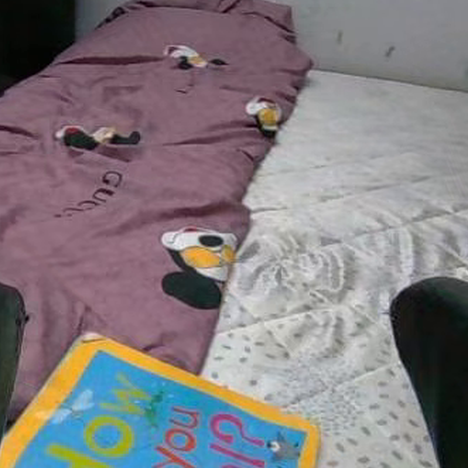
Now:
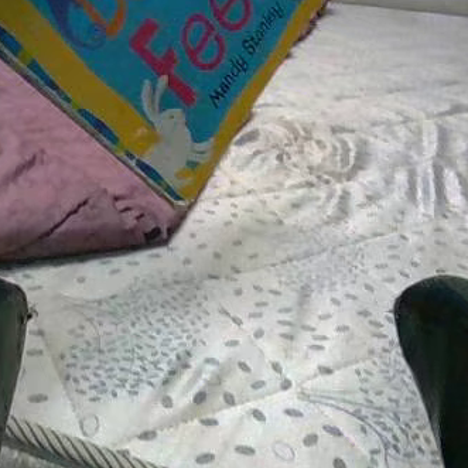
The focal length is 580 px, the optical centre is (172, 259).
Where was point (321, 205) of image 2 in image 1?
[320, 335]
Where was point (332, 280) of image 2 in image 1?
[336, 423]
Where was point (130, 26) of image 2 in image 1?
moved
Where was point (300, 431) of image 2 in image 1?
out of view
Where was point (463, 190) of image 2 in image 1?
hidden
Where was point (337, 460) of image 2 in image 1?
out of view
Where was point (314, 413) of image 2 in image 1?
out of view
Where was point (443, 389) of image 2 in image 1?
on the gripper
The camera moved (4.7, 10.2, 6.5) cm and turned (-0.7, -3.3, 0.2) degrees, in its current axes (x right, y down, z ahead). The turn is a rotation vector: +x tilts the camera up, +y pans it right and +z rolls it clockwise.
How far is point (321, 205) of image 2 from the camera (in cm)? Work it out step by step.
Same point in image 1: (320, 335)
Lens distortion: small
Without the rotation = (320, 335) rotated by (0.7, 3.3, -0.2) degrees = (356, 328)
Disparity in y = 328 - 205 = 123 px
Pixels from centre = 328 - 259 = 69 px
Depth = (focal length × move down - pixels from centre × move ahead) / disparity = (580 × 10.2 - 69 × 6.5) / 123 = (5916 - 448.5) / 123 = 5467.5 / 123 = 44.5 cm
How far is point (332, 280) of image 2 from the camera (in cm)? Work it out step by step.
Same point in image 1: (336, 423)
Lens distortion: small
Without the rotation = (336, 423) rotated by (0.7, 3.3, -0.2) degrees = (373, 418)
Disparity in y = 418 - 280 = 138 px
Pixels from centre = 418 - 259 = 159 px
Depth = (focal length × move down - pixels from centre × move ahead) / disparity = (580 × 10.2 - 159 × 6.5) / 138 = (5916 - 1033.5) / 138 = 4882.5 / 138 = 35.4 cm
